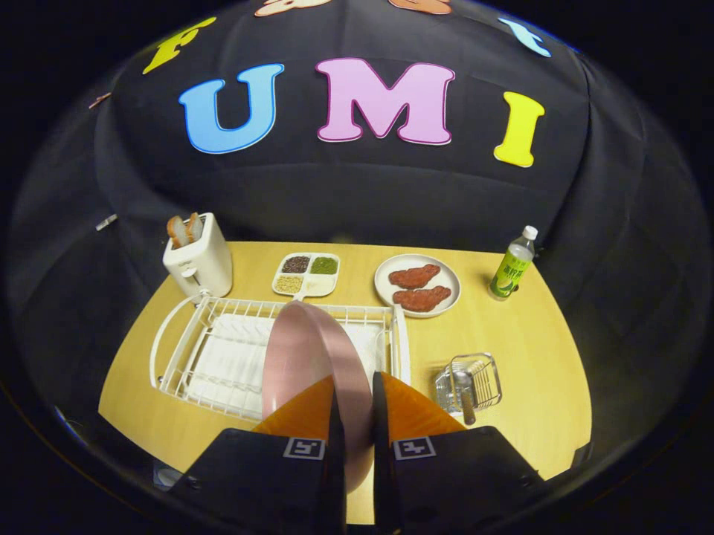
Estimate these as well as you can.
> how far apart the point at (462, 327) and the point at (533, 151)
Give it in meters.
0.683
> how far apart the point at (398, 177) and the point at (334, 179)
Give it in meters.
0.178
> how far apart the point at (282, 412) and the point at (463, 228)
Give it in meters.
0.815
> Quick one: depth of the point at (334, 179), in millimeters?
638
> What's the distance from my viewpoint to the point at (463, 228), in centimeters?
76.3
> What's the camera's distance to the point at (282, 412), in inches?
3.6
